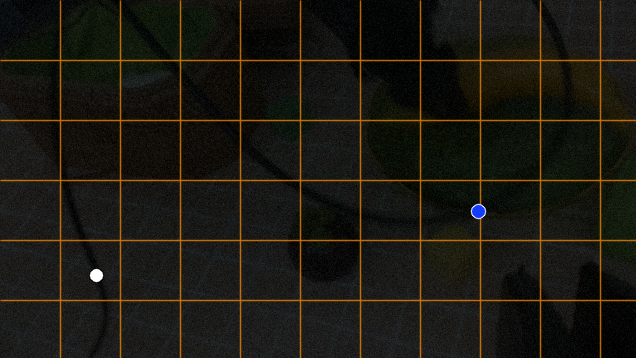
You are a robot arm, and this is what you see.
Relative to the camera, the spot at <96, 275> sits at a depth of 21.1 in.
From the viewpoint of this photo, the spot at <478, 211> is 18.9 in away.
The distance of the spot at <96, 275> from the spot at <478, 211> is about 14.4 in.
